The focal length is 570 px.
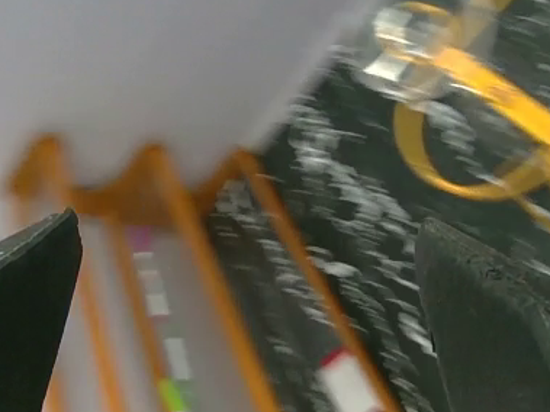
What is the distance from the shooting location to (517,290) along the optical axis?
0.319 ft

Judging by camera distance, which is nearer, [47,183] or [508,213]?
[508,213]

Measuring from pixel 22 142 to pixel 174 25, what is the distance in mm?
235

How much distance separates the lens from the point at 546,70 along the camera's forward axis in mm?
594

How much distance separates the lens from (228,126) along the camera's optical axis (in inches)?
32.19

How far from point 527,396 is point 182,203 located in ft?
2.076

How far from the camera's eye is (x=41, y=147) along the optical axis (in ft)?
2.234

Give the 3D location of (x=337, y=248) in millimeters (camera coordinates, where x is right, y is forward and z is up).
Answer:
(76, 714, -52)

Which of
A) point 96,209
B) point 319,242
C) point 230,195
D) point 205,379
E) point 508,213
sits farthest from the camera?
point 230,195

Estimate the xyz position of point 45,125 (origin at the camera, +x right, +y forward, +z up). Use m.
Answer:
(-0.280, 0.677, 0.098)

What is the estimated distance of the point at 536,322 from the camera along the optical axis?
89 mm

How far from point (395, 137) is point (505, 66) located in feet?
0.480

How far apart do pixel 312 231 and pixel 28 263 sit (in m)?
0.635

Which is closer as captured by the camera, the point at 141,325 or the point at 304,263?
the point at 141,325

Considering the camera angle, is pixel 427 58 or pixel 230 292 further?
pixel 230 292

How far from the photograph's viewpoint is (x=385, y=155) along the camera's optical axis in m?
0.697

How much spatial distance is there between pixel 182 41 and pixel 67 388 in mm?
414

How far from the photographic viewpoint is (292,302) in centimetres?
73.9

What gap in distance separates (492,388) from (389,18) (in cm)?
24.5

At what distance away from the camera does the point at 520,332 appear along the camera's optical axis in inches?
3.70

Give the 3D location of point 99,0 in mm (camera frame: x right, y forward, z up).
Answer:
(-196, 609, 228)

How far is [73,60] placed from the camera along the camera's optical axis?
640mm

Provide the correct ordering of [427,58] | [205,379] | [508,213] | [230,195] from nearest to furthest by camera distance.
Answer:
[427,58], [508,213], [205,379], [230,195]
